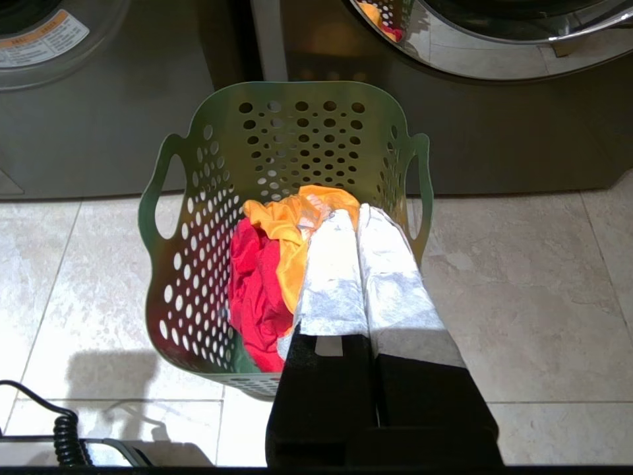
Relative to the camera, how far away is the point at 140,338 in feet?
2.35

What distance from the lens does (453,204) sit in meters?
0.83

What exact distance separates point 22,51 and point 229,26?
0.969 feet

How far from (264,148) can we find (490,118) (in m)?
0.35

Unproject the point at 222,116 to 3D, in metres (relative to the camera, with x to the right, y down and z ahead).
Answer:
(-0.128, -0.165, 0.582)

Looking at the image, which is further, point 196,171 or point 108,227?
point 108,227

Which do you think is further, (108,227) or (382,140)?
(108,227)

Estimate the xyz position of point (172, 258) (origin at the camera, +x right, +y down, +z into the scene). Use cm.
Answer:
(-15.8, 2.3, 46.8)

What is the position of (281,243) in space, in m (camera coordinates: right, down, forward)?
(-0.049, 0.008, 0.601)

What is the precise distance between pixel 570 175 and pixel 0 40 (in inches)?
36.99

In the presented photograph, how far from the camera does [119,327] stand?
0.73m

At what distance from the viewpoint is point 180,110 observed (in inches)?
26.63

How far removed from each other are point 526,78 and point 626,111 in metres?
0.20

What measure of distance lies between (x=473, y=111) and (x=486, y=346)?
1.242 ft

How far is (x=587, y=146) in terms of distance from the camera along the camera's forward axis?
2.310ft

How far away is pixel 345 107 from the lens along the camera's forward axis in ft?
1.96

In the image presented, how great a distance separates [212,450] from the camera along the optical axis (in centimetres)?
62.6

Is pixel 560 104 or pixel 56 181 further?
pixel 56 181

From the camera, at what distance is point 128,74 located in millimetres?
611

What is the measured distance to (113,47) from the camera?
57.3 centimetres

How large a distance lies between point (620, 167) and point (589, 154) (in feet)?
0.30
